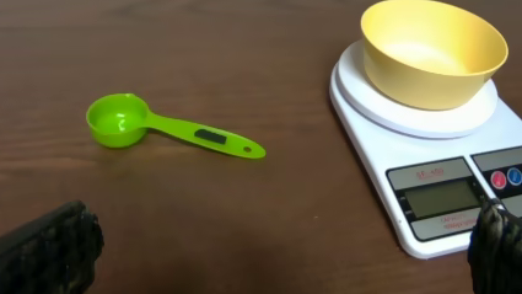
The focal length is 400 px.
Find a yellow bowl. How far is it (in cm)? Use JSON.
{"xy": [435, 47], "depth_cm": 38.1}
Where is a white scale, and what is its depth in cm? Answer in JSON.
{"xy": [448, 158], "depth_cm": 30.3}
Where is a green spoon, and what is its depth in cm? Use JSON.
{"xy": [120, 118], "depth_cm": 32.7}
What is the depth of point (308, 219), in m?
0.278
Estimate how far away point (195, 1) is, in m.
0.526
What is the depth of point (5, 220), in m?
0.260
